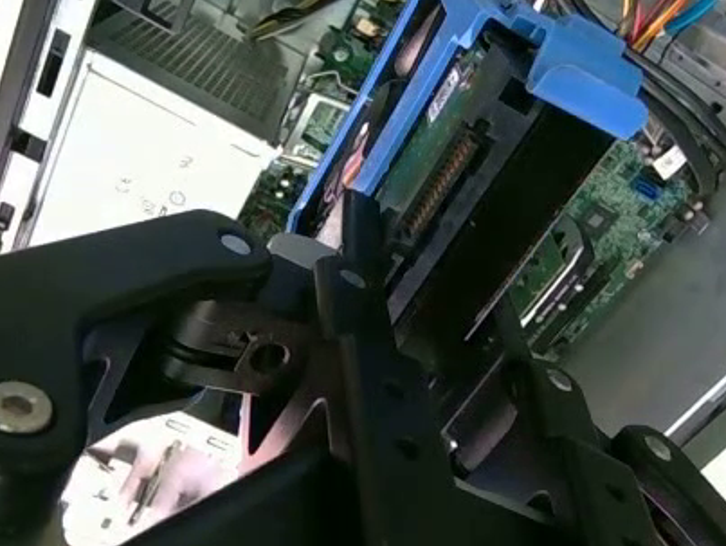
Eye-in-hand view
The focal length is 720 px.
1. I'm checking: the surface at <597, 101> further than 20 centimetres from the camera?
No
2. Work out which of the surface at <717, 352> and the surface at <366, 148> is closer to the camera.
The surface at <366, 148>
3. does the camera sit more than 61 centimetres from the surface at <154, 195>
No
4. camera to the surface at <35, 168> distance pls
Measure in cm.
28.9 centimetres
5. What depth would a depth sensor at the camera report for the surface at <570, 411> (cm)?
11.5 centimetres
